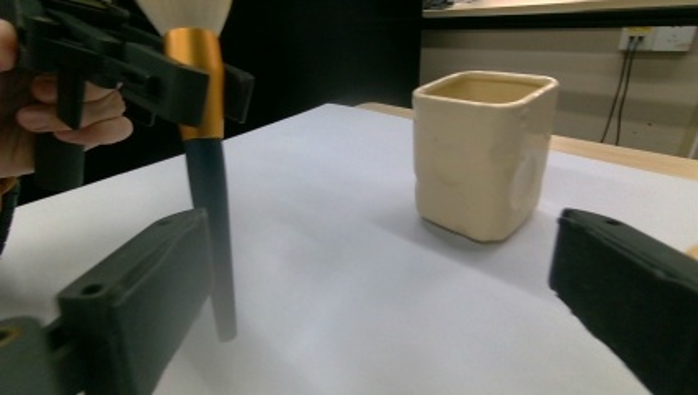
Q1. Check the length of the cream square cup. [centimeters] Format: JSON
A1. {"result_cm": 13.6}

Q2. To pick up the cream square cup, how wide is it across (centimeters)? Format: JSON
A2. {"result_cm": 9.6}

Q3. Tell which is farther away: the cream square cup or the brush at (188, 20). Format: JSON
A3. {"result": "cream square cup"}

